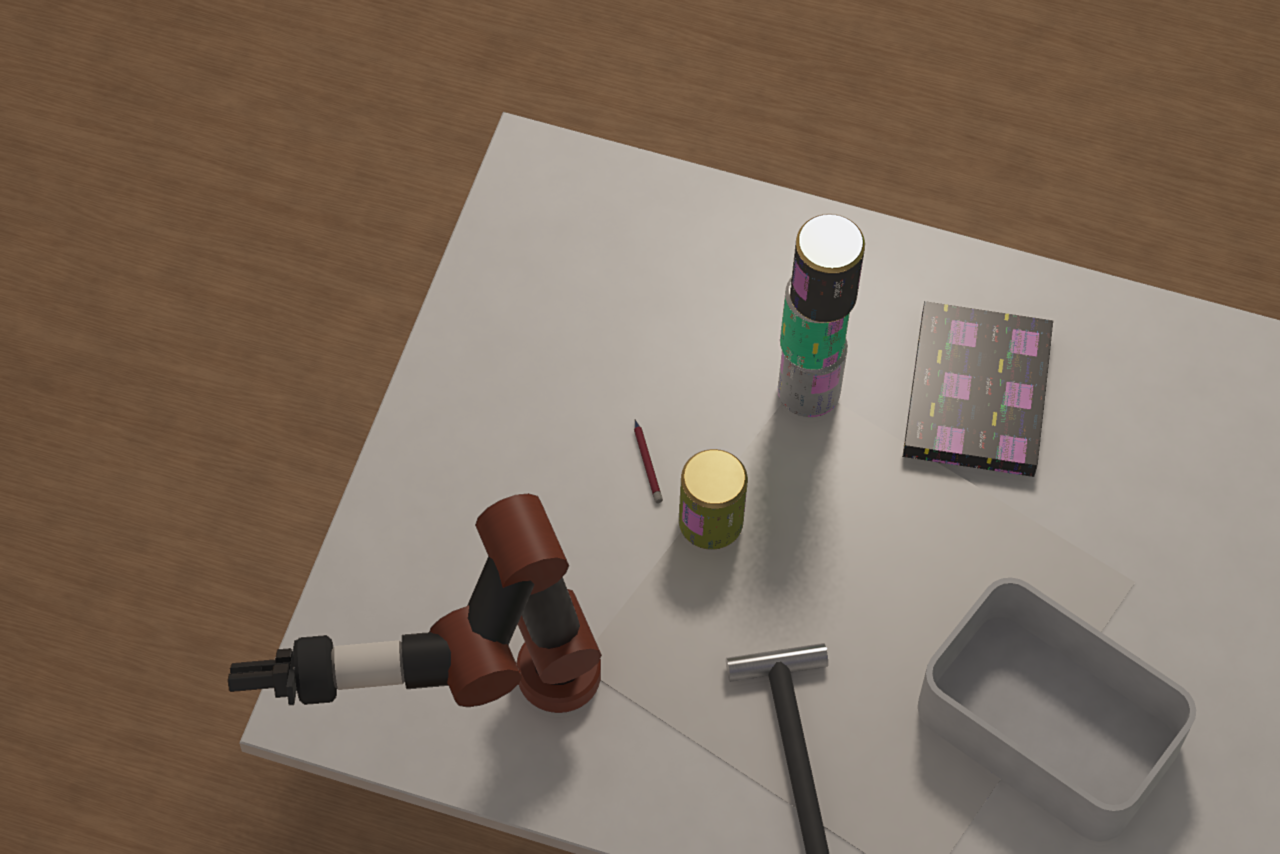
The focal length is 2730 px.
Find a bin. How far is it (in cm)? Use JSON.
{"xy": [1055, 708], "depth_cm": 299.5}
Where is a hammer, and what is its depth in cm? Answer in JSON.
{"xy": [790, 726], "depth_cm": 295.6}
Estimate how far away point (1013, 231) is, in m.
4.43
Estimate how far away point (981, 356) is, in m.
3.18
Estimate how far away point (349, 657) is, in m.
2.68
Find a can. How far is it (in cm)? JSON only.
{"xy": [827, 268], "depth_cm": 288.3}
